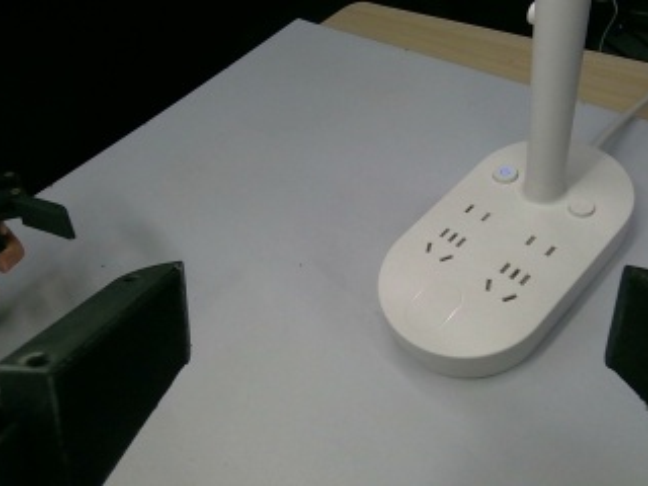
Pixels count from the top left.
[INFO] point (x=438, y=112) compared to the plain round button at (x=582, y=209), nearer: The plain round button at (x=582, y=209)
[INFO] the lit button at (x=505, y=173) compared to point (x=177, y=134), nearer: The lit button at (x=505, y=173)
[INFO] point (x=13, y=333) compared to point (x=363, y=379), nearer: Point (x=363, y=379)
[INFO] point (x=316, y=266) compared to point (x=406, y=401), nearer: Point (x=406, y=401)
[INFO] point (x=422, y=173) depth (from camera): 34.9 cm
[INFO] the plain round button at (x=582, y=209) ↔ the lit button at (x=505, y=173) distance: 5.4 cm
